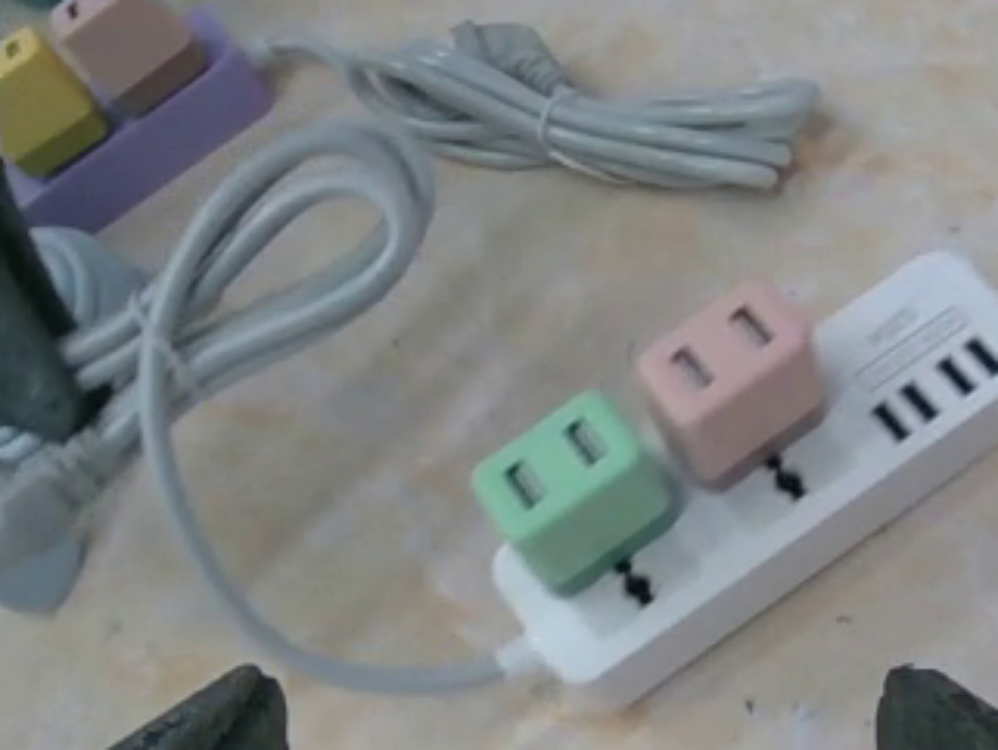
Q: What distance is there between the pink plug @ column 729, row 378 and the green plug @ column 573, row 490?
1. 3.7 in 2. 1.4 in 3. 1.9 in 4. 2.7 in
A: 3. 1.9 in
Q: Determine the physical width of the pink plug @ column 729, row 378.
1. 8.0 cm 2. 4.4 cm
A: 2. 4.4 cm
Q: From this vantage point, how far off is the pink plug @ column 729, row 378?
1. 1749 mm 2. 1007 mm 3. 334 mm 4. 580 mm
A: 3. 334 mm
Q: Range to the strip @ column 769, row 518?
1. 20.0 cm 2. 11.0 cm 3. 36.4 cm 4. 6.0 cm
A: 3. 36.4 cm
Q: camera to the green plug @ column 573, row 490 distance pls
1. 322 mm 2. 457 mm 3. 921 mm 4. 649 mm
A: 1. 322 mm
